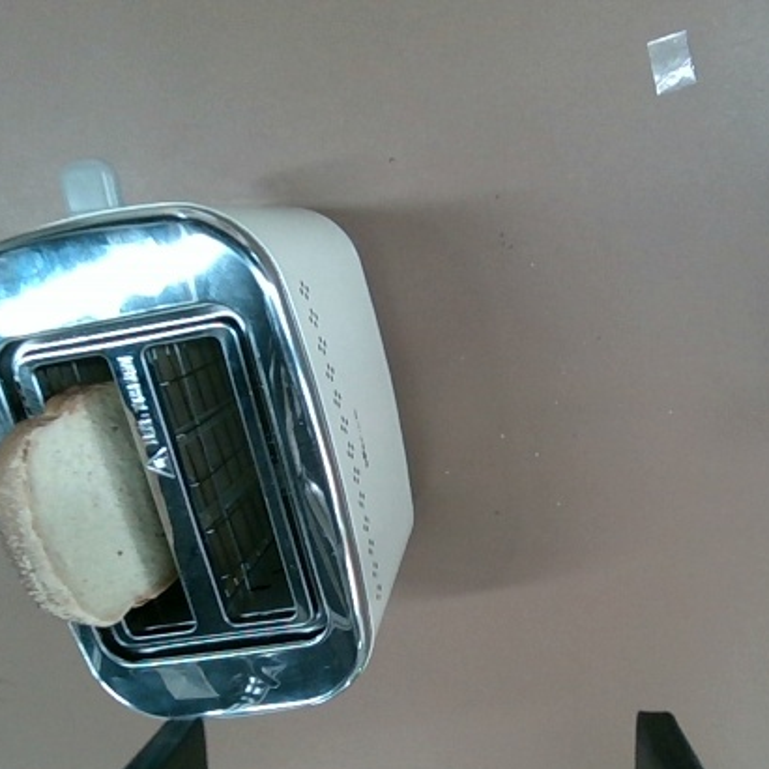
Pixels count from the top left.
<question>In the picture, do the jaws of the gripper sit to the left or to the right of the toaster?</question>
<answer>right</answer>
<question>Toward the slice, does the toaster need to move up or down in the image?</question>
<answer>down</answer>
<question>Which way must the slice move to reach the toaster, left or right?</question>
<answer>right</answer>
